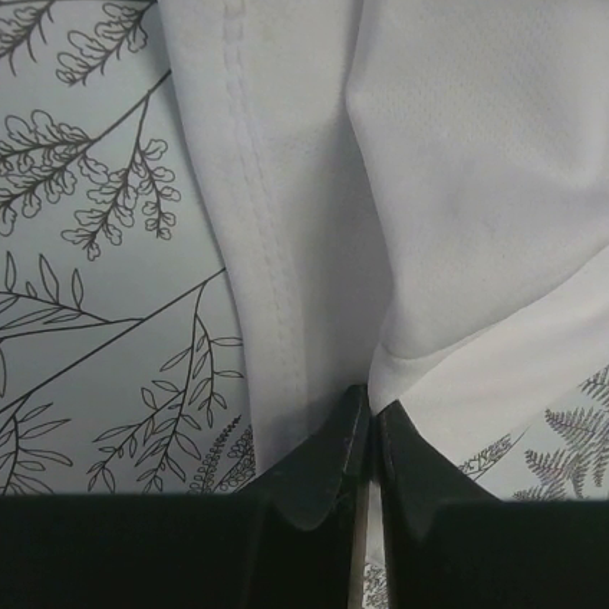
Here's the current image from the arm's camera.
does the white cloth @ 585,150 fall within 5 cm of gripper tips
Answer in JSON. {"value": false}
